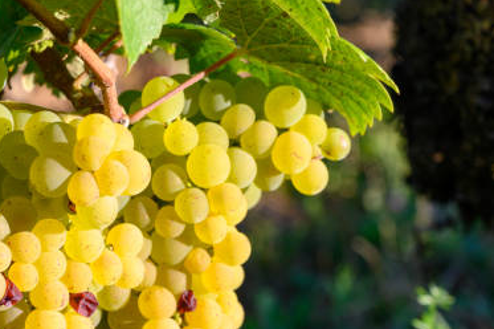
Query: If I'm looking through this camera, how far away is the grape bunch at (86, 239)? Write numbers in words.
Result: thirty-three centimetres
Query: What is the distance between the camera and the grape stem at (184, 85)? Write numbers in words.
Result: thirty-five centimetres
